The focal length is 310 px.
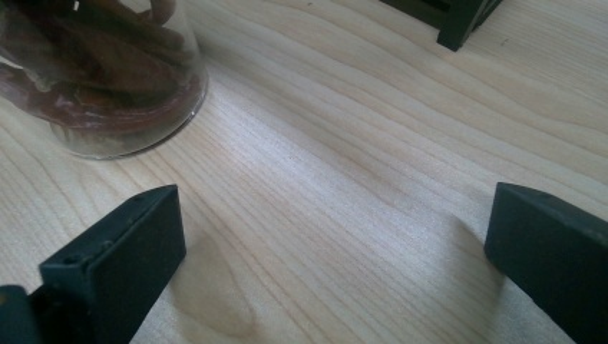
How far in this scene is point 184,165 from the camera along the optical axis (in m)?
0.109

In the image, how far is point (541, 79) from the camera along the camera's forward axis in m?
0.127

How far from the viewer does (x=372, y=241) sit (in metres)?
0.097

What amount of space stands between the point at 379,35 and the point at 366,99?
38mm

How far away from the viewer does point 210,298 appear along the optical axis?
89 millimetres

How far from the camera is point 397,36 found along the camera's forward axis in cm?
13.9

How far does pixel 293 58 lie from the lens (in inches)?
5.24

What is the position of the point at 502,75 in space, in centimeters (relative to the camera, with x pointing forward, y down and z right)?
(12.8, -4.0, 8.2)

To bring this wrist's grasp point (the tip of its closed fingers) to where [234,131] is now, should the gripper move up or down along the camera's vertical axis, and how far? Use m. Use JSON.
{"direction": "up", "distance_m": 0.022}

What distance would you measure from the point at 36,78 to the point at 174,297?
69mm

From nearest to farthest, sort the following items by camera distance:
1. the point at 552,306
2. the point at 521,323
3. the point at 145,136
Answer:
the point at 552,306 → the point at 521,323 → the point at 145,136

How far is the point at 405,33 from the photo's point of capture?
0.140 metres

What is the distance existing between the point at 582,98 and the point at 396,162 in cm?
8.3

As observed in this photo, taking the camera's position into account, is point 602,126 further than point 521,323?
Yes

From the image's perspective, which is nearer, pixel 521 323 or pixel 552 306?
pixel 552 306

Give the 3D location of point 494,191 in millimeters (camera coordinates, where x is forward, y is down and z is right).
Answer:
(104, 7, 64)

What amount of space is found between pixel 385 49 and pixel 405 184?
65 mm

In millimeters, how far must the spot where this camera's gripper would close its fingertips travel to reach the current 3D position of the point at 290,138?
23

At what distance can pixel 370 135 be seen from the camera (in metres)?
0.115

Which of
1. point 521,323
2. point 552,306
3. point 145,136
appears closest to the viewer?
point 552,306

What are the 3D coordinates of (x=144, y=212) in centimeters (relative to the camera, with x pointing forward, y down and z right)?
(6.6, 0.9, -3.4)

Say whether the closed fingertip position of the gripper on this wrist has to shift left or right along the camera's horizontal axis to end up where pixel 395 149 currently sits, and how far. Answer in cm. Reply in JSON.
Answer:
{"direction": "right", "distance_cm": 2.4}

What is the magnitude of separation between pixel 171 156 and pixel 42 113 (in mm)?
38

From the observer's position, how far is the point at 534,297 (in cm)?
7.0

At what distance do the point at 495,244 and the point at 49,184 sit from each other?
140 millimetres

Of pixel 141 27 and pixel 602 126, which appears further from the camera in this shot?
pixel 602 126

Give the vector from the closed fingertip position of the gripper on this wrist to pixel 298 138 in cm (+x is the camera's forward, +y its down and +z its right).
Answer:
(0.2, -1.9, -1.0)
